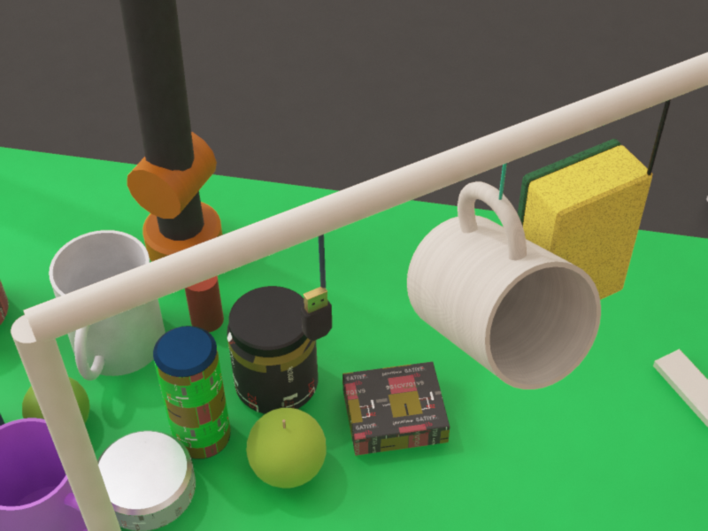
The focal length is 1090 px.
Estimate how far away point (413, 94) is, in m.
2.735
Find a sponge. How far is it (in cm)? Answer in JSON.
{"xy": [588, 211], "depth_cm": 64.8}
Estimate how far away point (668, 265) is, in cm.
113.8
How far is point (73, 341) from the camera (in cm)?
103.2
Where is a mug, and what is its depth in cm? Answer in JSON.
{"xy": [117, 334], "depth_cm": 100.5}
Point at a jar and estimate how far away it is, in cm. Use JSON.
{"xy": [271, 350], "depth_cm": 94.3}
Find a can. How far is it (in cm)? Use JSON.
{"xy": [148, 479], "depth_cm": 93.3}
